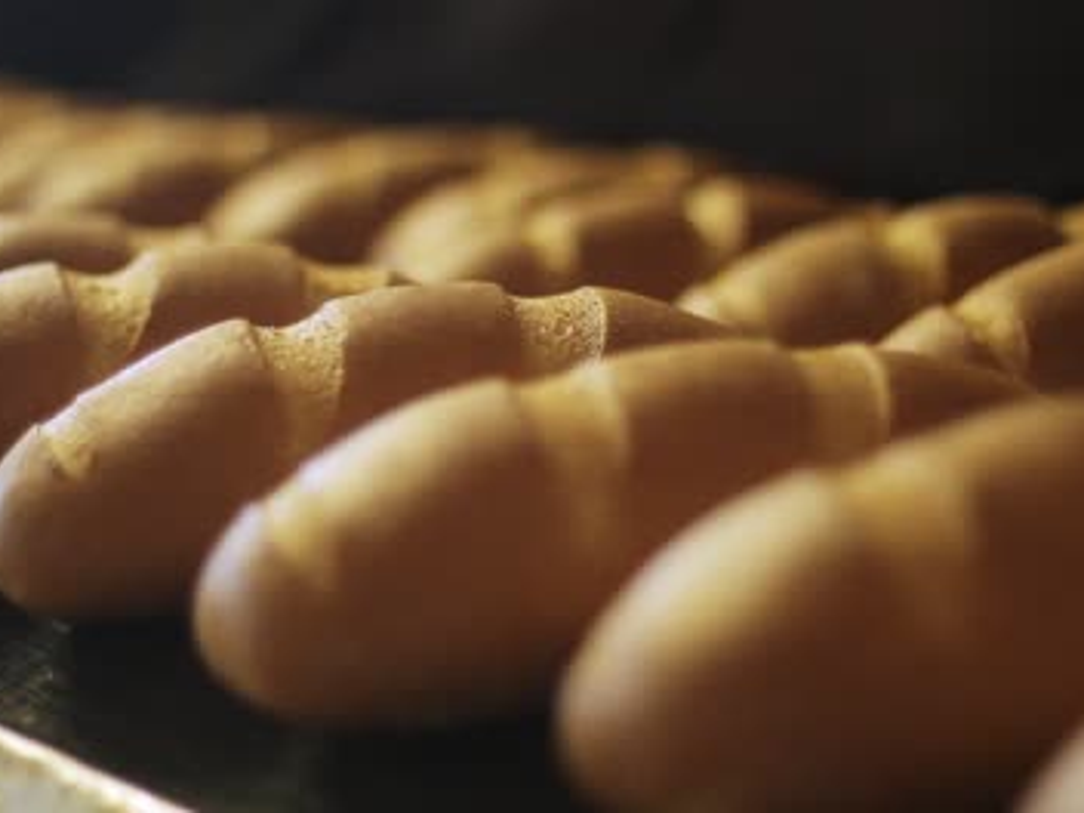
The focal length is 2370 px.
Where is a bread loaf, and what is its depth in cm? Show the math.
Position in the image: (525, 515)
Edges: (204, 651), (1005, 380)
Apparent span = √((1005 − 204)² + (651 − 380)²) = 846 px
Real span ≈ 19.0 cm
Depth = focal length × real span / apparent span = 2370 × 19.0 / 846 = 53.2 cm
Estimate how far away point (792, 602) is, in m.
0.48
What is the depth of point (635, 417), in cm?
54.3
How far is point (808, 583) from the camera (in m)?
0.48
